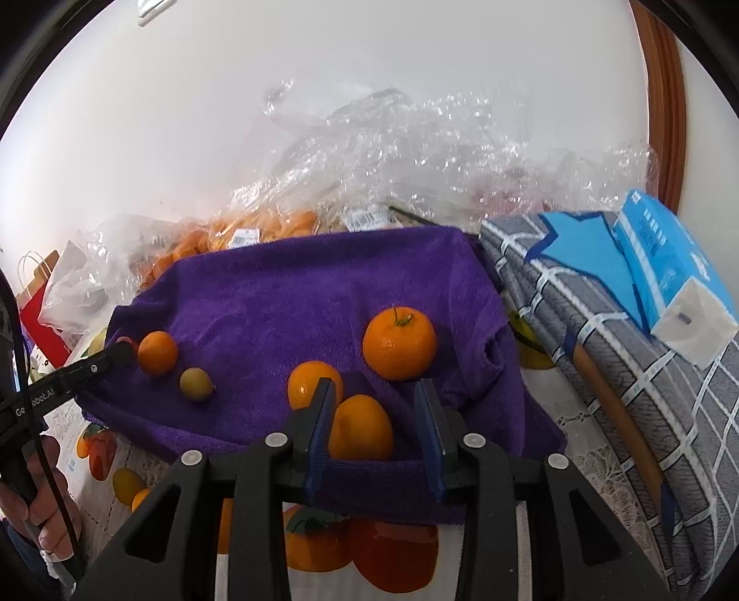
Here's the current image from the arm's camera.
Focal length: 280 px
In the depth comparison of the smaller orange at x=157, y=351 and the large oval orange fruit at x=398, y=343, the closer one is the large oval orange fruit.
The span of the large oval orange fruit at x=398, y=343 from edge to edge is 4 centimetres.
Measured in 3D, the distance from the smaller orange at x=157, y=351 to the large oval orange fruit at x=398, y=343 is 19 centimetres.
